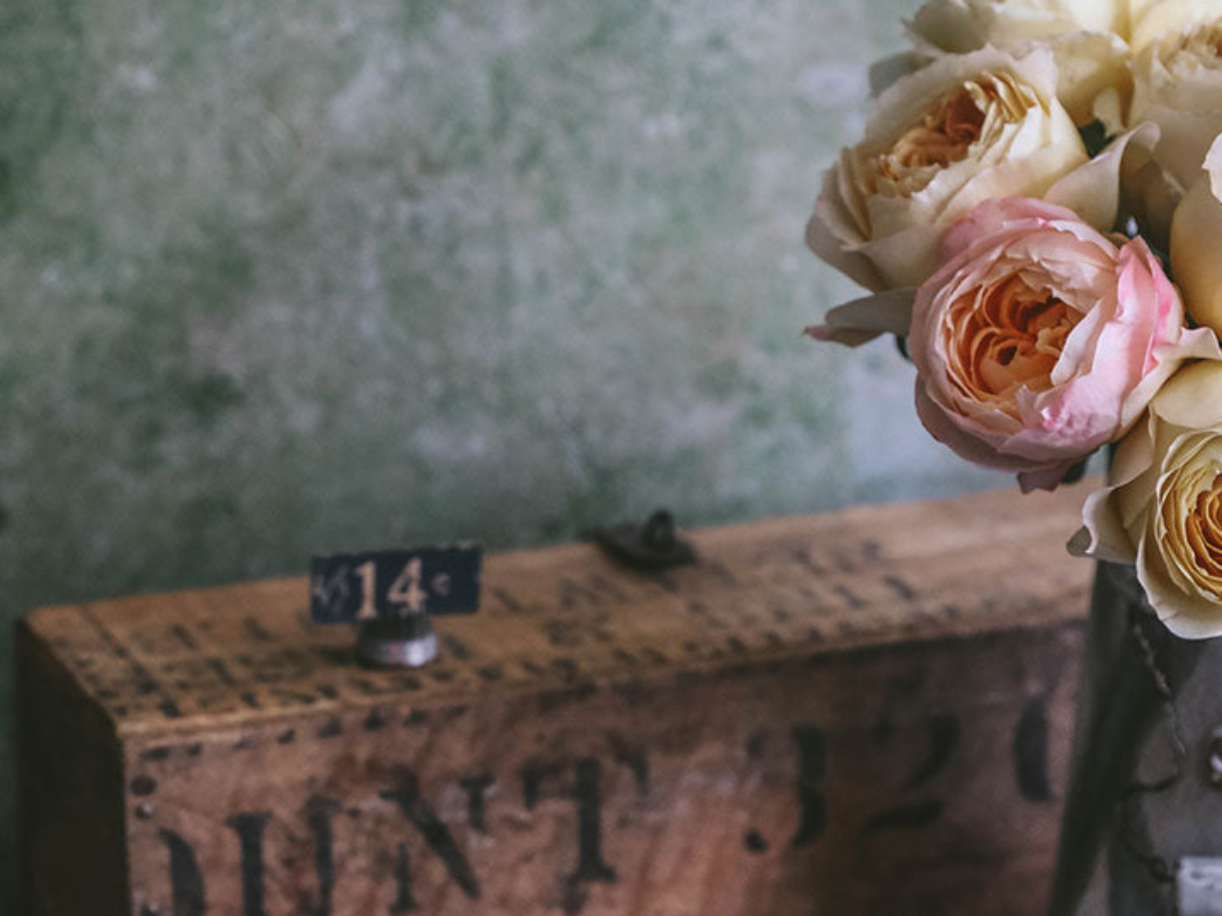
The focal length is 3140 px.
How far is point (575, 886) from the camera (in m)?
0.950
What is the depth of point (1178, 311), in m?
0.810
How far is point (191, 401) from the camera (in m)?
1.063
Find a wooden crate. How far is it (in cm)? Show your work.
Pixel: (554, 780)
Endpoints: (28, 865), (1073, 695)
Size in the image = √((1073 − 28)² + (865 − 695)²) = 1059 px
True size ≈ 32.2 cm
Depth = focal length × true size ÷ size in the image = 3140 × 32.2 ÷ 1059 = 95.5 cm
